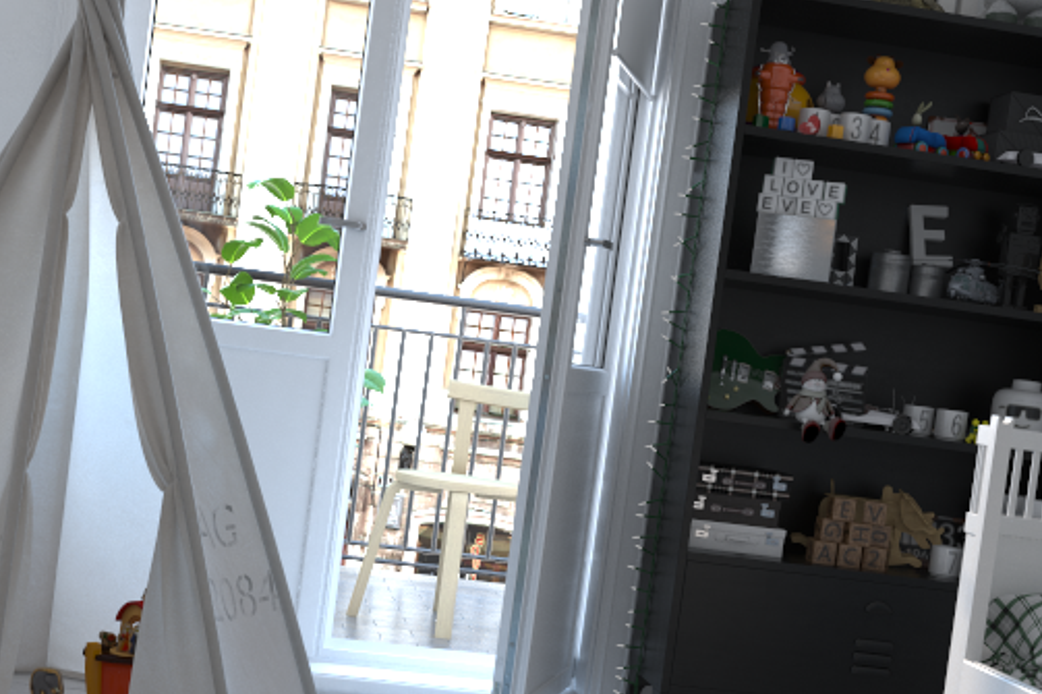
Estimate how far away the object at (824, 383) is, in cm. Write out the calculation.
Edge pixels: (832, 342), (832, 436)
True size ≈ 21.3 cm
Size in pixels = 436 − 342 = 94 px
Focal length ≈ 1840 px
Depth = focal length × true size / size in pixels = 1840 × 21.3 / 94 = 416.9 cm
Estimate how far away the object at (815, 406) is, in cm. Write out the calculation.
Edge pixels: (811, 362), (840, 437)
True size ≈ 17.2 cm
Size in pixels = √((840 − 811)² + (437 − 362)²) = 80 px
Depth = focal length × true size / size in pixels = 1840 × 17.2 / 80 = 395.6 cm
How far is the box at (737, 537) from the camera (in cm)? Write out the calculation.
Edge pixels: (689, 533), (783, 545)
True size ≈ 21.3 cm
Size in pixels = √((783 − 689)² + (545 − 533)²) = 95 px
Depth = focal length × true size / size in pixels = 1840 × 21.3 / 95 = 412.5 cm
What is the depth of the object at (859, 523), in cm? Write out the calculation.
Edge pixels: (791, 542), (948, 533)
True size ≈ 35.9 cm
Size in pixels = √((948 − 791)² + (542 − 533)²) = 157 px
Depth = focal length × true size / size in pixels = 1840 × 35.9 / 157 = 420.7 cm
